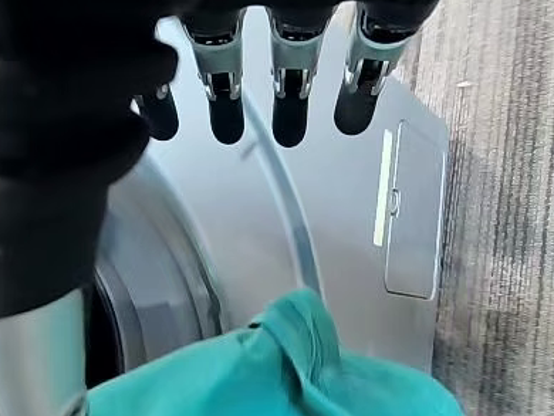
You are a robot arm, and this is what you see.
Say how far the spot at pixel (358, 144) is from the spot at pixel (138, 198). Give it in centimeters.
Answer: 16.0
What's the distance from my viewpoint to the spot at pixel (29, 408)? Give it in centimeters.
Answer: 6.7
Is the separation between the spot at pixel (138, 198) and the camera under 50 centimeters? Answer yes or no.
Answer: Yes
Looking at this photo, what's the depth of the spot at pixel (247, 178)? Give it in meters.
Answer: 0.238
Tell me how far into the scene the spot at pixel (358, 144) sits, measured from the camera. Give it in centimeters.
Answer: 30.6
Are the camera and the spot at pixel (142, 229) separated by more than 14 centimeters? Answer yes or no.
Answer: Yes
